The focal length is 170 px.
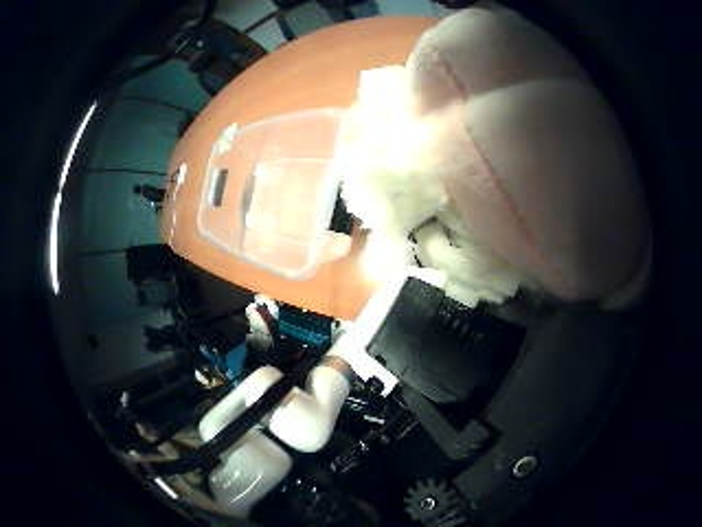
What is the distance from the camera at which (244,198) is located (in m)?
0.515

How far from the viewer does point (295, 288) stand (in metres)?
0.488

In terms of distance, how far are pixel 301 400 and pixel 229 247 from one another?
0.346m

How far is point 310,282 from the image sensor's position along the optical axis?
46.4 centimetres

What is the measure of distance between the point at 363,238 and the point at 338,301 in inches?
7.16

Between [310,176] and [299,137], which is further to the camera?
[310,176]

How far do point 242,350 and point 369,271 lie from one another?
1.988 feet

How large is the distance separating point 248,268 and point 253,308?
79.0 centimetres

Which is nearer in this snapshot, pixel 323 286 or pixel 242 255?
pixel 242 255

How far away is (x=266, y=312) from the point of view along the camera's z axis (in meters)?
1.168

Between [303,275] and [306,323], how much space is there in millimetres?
358

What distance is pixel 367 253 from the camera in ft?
1.295

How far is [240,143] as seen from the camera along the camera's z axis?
0.344 meters

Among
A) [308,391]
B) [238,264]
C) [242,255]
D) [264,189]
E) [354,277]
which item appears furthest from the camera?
[238,264]

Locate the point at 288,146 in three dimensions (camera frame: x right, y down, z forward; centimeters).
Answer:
(-15.6, -29.5, 36.3)

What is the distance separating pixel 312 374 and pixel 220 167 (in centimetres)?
61.7

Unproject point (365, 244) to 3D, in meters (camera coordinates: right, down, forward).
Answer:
(0.041, -0.034, 0.395)

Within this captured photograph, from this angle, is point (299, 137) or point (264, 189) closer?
point (299, 137)

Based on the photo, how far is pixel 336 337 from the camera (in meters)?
0.483

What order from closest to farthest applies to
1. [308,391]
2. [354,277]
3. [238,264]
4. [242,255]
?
[308,391], [242,255], [354,277], [238,264]

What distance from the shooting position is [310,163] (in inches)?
16.45

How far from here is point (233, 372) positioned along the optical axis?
511 millimetres

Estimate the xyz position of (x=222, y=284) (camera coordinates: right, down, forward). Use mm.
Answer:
(-1816, 366, 2013)
